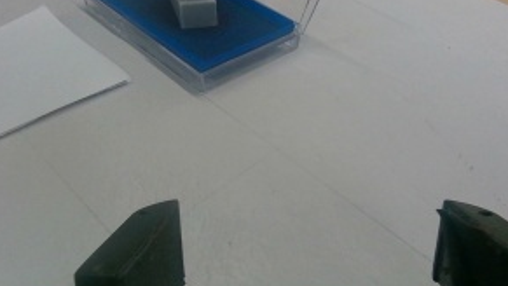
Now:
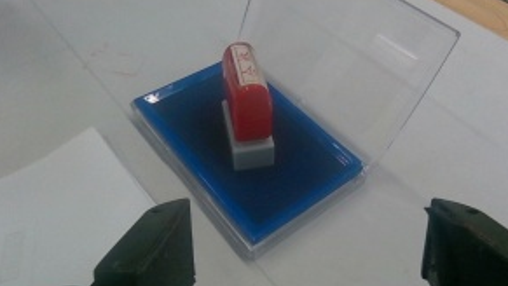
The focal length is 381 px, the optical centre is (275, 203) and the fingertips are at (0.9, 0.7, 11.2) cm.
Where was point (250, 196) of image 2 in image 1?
[198, 44]
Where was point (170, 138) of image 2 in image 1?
[121, 9]
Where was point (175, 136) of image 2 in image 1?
[125, 8]
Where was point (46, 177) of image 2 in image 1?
out of view
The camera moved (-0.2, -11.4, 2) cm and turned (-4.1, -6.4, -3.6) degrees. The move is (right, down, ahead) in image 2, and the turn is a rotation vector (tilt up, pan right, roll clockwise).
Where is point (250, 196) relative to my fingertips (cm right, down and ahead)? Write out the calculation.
In image 1: (198, 44)
Lens distortion: small
Corrected for the turn = (198, 44) rotated by (4.1, 6.4, 3.6) degrees = (251, 10)
Disparity in y = 10 - 196 = -186 px
Pixels from centre = 10 - 203 = -193 px
Depth = (focal length · move down - pixels from centre · move ahead) / disparity = (381 · (-11.4) - (-193) · 2) / (-186) = (-4343.4 - (-386)) / (-186) = -3957.4 / (-186) = 21.3 cm
Right of the camera = (x - centre x) · depth / focal length = (250 - 275) · 21.3 / 381 = -1.4 cm
Down from the camera = (y - centre y) · depth / focal length = (196 - 203) · 21.3 / 381 = -0.4 cm
Offset = (right, down, depth) - fingertips = (-1.4, -0.4, 21.3) - (0.9, 0.7, 11.2) = (-2.3, -1.1, 10.1) cm
Between the fingers? no
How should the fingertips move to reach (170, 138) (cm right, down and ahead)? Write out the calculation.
In image 1: (121, 9)
Lens distortion: small
Corrected for the turn = (121, 9) rotated by (4.1, 6.4, 3.6) degrees = (177, -27)
Disparity in y = -27 - 138 = -165 px
Pixels from centre = -27 - 203 = -230 px
Depth = (focal length · move down - pixels from centre · move ahead) / disparity = (381 · (-11.4) - (-230) · 2) / (-165) = (-4343.4 - (-460)) / (-165) = -3883.4 / (-165) = 23.5 cm
Right of the camera = (x - centre x) · depth / focal length = (170 - 275) · 23.5 / 381 = -6.5 cm
Down from the camera = (y - centre y) · depth / focal length = (138 - 203) · 23.5 / 381 = -4.0 cm
Offset = (right, down, depth) - fingertips = (-6.5, -4.0, 23.5) - (0.9, 0.7, 11.2) = (-7.4, -4.7, 12.3) cm
Between the fingers? no
